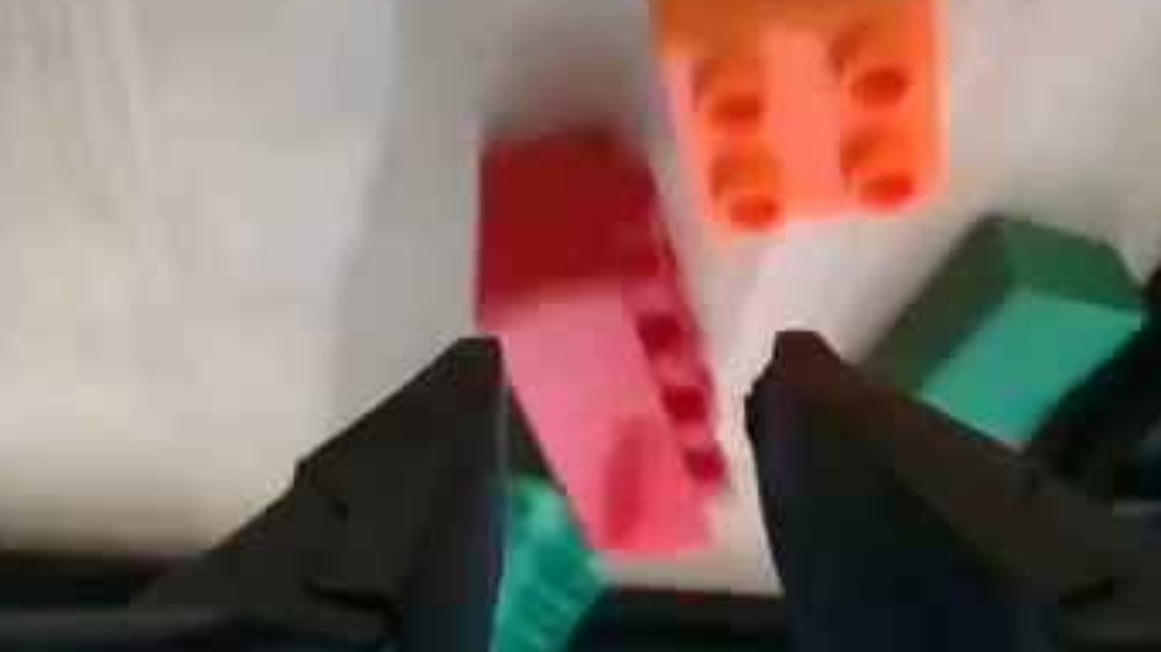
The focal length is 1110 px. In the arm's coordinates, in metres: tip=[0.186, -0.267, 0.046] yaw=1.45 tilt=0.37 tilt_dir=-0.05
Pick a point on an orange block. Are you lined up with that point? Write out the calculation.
Orange block: at (790, 11)
Spot straight below the gripper: (579, 57)
Error right in the picture ~ 0.023 m
Error up in the picture ~ 0.018 m
Picture right, in the arm's axes = (cos(yaw), sin(yaw)) = (cos(1.45), sin(1.45)) = (0.121, 0.993)
Picture up, in the arm's axes = (-sin(yaw), cos(yaw)) = (-0.993, 0.121)
Move = error right * picture right + error up * picture up = 0.023 * (0.121, 0.993) + 0.018 * (-0.993, 0.121) = (-0.015, 0.025) m
New position = tip + move = (0.186, -0.267) + (-0.015, 0.025) = (0.171, -0.242) m
Distance to move = sqrt((-0.015)**2 + 0.025**2) = 0.029 m
Lined up (within 0.02 m)? 0.029 >= 0.02, so no
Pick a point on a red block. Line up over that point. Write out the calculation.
Red block: at (585, 312)
Spot straight below the gripper: (579, 57)
Error right in the picture ~ 0.000 m
Error up in the picture ~ -0.020 m
Picture right, in the arm's axes = (cos(yaw), sin(yaw)) = (cos(1.45), sin(1.45)) = (0.121, 0.993)
Picture up, in the arm's axes = (-sin(yaw), cos(yaw)) = (-0.993, 0.121)
Move = error right * picture right + error up * picture up = 0.000 * (0.121, 0.993) + (-0.020) * (-0.993, 0.121) = (0.020, -0.002) m
New position = tip + move = (0.186, -0.267) + (0.020, -0.002) = (0.206, -0.269) m
Distance to move = sqrt(0.020**2 + (-0.002)**2) = 0.02010 m
Lined up before moving (within 0.02 m)? 0.02010 >= 0.02, so no
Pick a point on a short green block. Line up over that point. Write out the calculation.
Short green block: at (1026, 312)
Spot straight below the gripper: (579, 57)
Error right in the picture ~ 0.068 m
Error up in the picture ~ -0.035 m
Picture right, in the arm's axes = (cos(yaw), sin(yaw)) = (cos(1.45), sin(1.45)) = (0.121, 0.993)
Picture up, in the arm's axes = (-sin(yaw), cos(yaw)) = (-0.993, 0.121)
Move = error right * picture right + error up * picture up = 0.068 * (0.121, 0.993) + (-0.035) * (-0.993, 0.121) = (0.043, 0.063) m
New position = tip + move = (0.186, -0.267) + (0.043, 0.063) = (0.229, -0.204) m
Distance to move = sqrt(0.043**2 + 0.063**2) = 0.076 m
Lined up before moving (within 0.02 m)? 0.076 >= 0.02, so no
